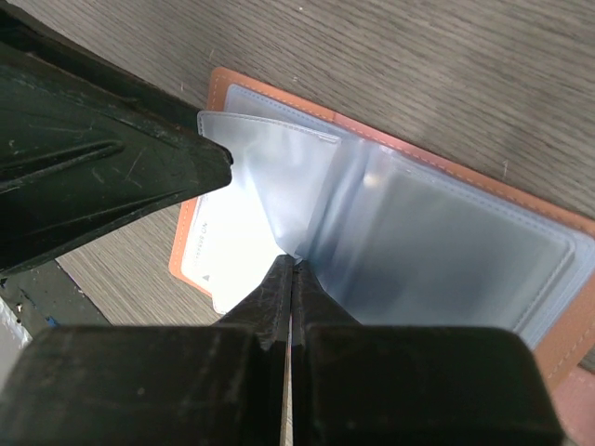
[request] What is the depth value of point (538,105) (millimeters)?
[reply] 99
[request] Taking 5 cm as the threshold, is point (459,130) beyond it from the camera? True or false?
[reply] true
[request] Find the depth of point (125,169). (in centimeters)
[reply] 11.0
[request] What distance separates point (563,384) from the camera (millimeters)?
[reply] 107
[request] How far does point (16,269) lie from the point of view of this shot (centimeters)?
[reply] 10.3
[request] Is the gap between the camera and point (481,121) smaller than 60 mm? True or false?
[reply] false
